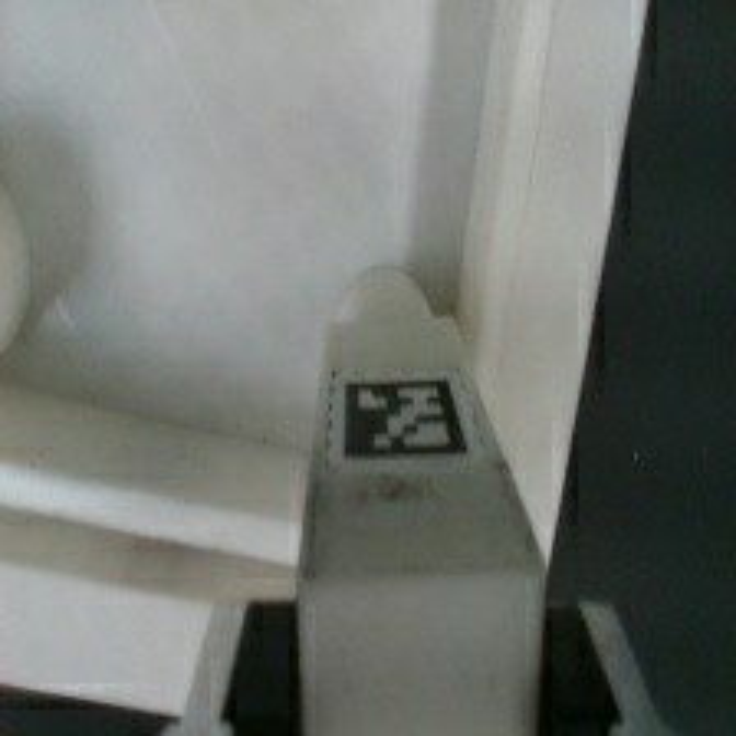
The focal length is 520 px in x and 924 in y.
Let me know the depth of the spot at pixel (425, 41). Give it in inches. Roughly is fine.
Maybe 5 in.
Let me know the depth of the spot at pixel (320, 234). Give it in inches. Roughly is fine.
Maybe 6 in.
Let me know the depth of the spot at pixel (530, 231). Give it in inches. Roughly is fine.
Maybe 5 in.
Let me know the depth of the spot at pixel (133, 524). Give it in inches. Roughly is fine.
Maybe 5 in.
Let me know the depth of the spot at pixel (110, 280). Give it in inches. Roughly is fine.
Maybe 6 in.
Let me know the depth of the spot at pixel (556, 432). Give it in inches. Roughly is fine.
Maybe 5 in.
